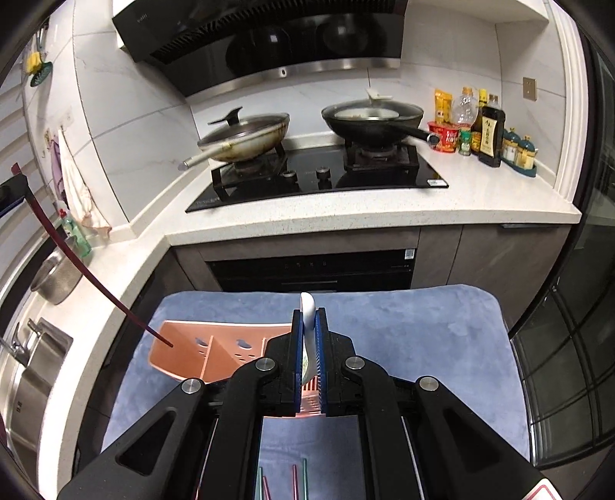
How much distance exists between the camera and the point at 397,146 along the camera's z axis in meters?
0.703

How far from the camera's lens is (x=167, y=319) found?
42.8 centimetres

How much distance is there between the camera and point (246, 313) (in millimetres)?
416

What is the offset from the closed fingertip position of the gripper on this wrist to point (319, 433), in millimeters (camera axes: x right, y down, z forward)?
(12, 190, 119)

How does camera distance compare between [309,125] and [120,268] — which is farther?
[309,125]

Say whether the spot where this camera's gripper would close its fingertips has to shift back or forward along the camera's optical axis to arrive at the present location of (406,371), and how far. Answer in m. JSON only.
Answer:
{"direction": "forward", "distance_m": 0.160}

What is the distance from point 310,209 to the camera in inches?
21.22

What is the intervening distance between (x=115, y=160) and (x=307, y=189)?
0.611 m

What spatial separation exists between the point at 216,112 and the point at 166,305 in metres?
0.877

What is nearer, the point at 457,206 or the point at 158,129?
the point at 457,206

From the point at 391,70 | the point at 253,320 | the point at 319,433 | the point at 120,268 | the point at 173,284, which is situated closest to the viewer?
the point at 319,433

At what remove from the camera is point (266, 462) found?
22.3 centimetres

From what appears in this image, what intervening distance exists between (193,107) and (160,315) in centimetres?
94.7

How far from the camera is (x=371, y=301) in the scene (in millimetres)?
391

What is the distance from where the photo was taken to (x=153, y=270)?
54.6 centimetres

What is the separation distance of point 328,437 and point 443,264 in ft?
1.776

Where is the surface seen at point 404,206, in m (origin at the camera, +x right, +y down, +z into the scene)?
(0.215, -0.118, 0.496)

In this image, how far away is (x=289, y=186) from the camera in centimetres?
64.6

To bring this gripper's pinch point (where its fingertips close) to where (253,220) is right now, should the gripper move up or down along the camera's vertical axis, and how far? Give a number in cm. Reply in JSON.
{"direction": "up", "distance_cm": 12.6}

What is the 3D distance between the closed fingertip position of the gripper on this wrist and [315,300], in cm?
29.0

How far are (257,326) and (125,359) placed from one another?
0.467 meters

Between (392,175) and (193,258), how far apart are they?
626mm

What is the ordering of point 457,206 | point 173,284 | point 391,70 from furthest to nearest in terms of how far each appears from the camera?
point 391,70, point 173,284, point 457,206

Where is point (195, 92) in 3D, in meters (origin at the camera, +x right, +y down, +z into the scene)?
(-0.479, -0.704, 0.739)

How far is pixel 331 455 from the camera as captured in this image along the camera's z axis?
0.728ft

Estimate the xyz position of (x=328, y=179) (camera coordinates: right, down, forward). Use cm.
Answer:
(5.4, -22.3, 64.2)

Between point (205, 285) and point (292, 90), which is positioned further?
point (292, 90)
